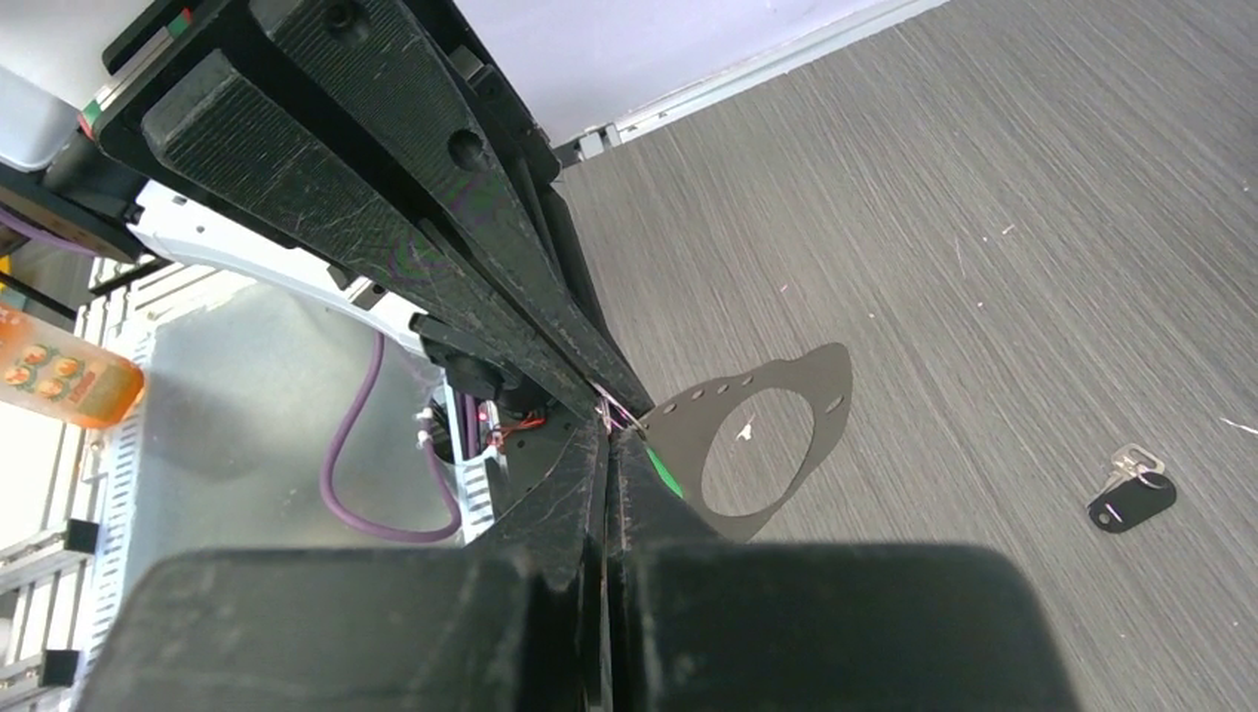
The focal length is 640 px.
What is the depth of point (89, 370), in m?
0.612
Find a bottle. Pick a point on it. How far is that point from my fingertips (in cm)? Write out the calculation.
Where the fingertips would meet: at (608, 442), depth ≈ 14.9 cm
Bottle: at (71, 381), depth ≈ 59.9 cm
Forward = object depth - fingertip depth = 59.9 - 14.9 = 45.0 cm
Right of the fingertips ≈ -51.6 cm
Down from the fingertips ≈ -0.1 cm
Distance = √(forward² + right² + down²) = √(45.0² + (-51.6)² + (-0.1)²) = 68.5 cm
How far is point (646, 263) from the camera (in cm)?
55.4
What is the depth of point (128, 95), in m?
0.112
